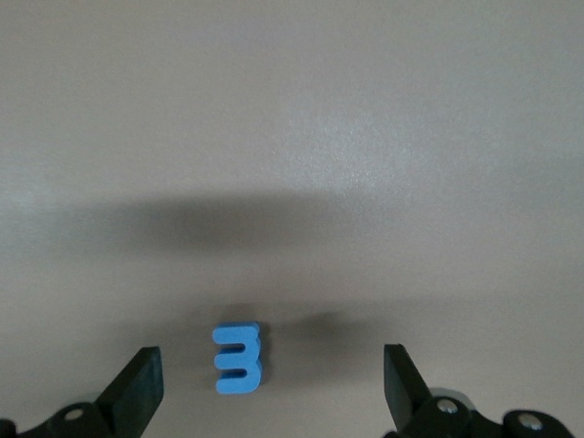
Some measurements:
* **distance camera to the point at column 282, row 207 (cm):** 20.1
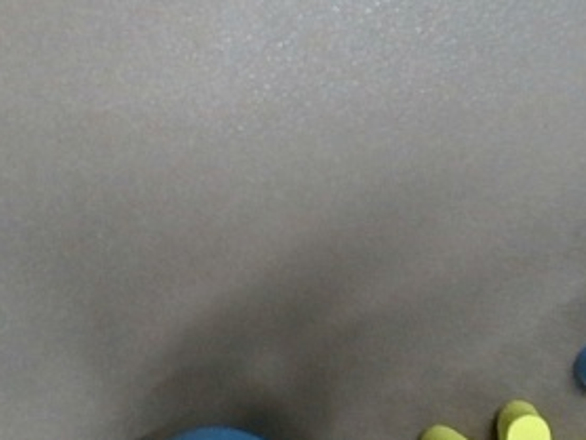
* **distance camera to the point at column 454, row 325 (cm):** 15.3
